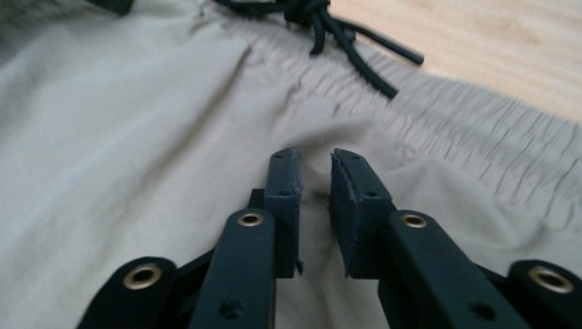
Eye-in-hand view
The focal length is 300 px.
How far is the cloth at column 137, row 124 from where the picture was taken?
14.7 cm or so.
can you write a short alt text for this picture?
a black two-fingered gripper hovers over a piece of light-coloured clothing on a wooden surface.
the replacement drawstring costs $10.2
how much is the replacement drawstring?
the replacement drawstring costs $10.2.
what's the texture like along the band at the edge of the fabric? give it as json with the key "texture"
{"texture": "gathered and ribbed"}
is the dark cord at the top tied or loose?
tied in a knot
